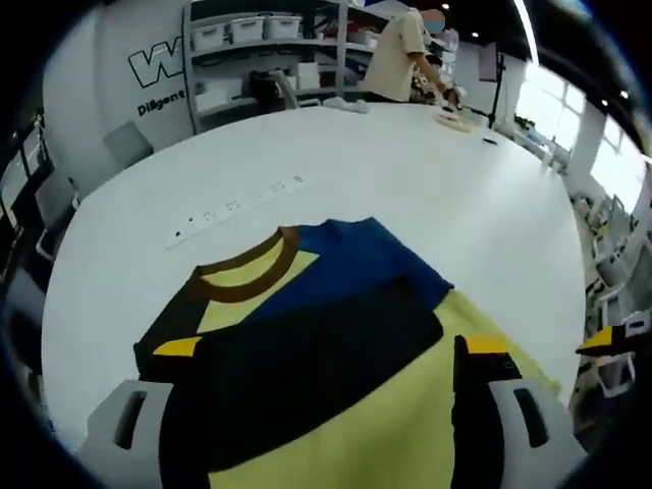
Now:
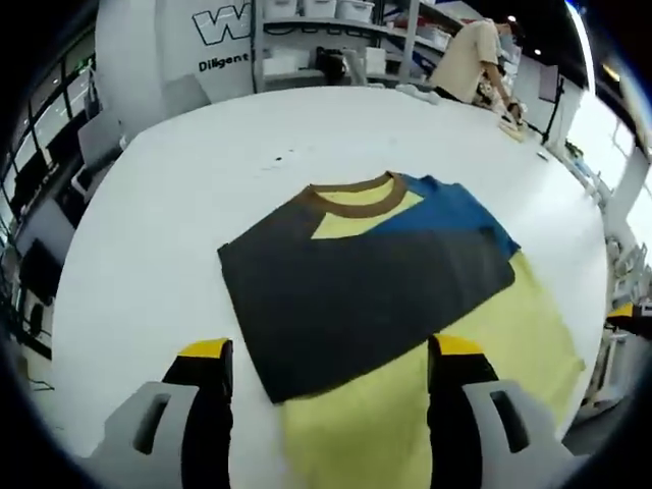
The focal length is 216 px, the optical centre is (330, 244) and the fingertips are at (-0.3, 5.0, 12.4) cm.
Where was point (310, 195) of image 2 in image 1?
[196, 279]
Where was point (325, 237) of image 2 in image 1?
[207, 331]
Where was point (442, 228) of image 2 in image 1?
[337, 294]
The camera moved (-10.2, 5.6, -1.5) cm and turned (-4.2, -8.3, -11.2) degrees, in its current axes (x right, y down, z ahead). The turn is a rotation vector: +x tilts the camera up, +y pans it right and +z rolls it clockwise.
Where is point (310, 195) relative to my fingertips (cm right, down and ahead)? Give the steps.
Same point in image 1: (196, 279)
Lens distortion: too large to triangulate
Depth by eye ≈ 25.1 cm
Right of the camera ≈ -2.4 cm
Down from the camera ≈ -5.9 cm
Offset = (right, down, depth) − fingertips = (-2.4, -5.9, 25.1) − (-0.3, 5.0, 12.4) = (-2.1, -10.9, 12.7) cm
Between the fingers? no
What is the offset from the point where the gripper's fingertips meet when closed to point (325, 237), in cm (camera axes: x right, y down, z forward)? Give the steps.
Same point in image 1: (207, 331)
Lens distortion: too large to triangulate
Depth by eye ≈ 21.3 cm
Right of the camera = (x − centre x) × depth ÷ focal length = (325 − 330) × 21.3 ÷ 216 = -0.5 cm
Down from the camera = (y − centre y) × depth ÷ focal length = (237 − 244) × 21.3 ÷ 216 = -0.7 cm
Offset = (right, down, depth) − fingertips = (-0.5, -0.7, 21.3) − (-0.3, 5.0, 12.4) = (-0.2, -5.7, 8.9) cm
Between the fingers? no
